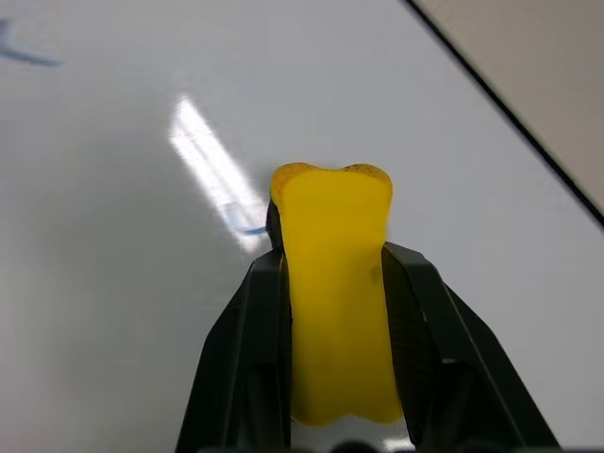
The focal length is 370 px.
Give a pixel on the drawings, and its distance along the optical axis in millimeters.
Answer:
[247,229], 118 millimeters

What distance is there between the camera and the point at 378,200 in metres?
0.100

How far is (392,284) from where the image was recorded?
3.38 inches

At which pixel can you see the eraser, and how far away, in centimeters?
(332, 284), 9.1 centimeters

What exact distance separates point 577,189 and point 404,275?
105 mm

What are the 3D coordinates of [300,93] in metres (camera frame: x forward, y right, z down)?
(0.130, 0.001, -0.046)

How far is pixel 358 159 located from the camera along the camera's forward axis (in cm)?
12.7

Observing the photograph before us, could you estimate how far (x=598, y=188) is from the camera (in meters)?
0.138

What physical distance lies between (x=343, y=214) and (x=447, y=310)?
3.7 cm

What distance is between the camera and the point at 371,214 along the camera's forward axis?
0.098 m

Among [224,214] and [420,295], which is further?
[224,214]

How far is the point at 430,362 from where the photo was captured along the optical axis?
6.5 cm

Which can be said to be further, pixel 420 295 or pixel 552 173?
pixel 552 173

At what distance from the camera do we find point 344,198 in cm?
9.7

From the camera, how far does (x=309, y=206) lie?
0.311ft

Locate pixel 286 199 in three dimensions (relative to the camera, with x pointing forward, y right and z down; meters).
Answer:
(0.095, -0.003, -0.007)

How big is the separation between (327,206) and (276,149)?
38 mm
